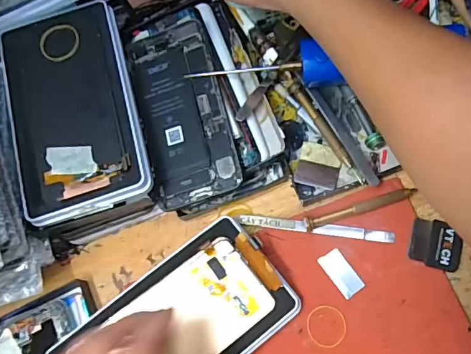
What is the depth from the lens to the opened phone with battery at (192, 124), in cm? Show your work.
Edges: (168, 27), (205, 200)
Physical span across the view ≈ 15.3 cm
Span in the image = √((205 − 168)² + (200 − 27)²) = 177 px
Focal length ≈ 450 px
Depth = focal length × physical span / span in the image = 450 × 15.3 / 177 = 38.9 cm
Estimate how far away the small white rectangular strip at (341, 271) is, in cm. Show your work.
Edges: (325, 254), (357, 294)
Physical span across the view ≈ 4.1 cm
Span in the image = √((357 − 325)² + (294 − 254)²) = 51 px
Depth = focal length × physical span / span in the image = 450 × 4.1 / 51 = 36.2 cm
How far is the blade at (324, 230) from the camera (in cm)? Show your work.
Edges: (236, 218), (395, 238)
Physical span across the view ≈ 13.3 cm
Span in the image = √((395 − 236)² + (238 − 218)²) = 160 px
Depth = focal length × physical span / span in the image = 450 × 13.3 / 160 = 37.4 cm
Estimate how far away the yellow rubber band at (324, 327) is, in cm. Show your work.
Edges: (325, 304), (325, 349)
Physical span across the view ≈ 3.5 cm
Span in the image = 349 − 304 = 45 px
Depth = focal length × physical span / span in the image = 450 × 3.5 / 45 = 35.0 cm
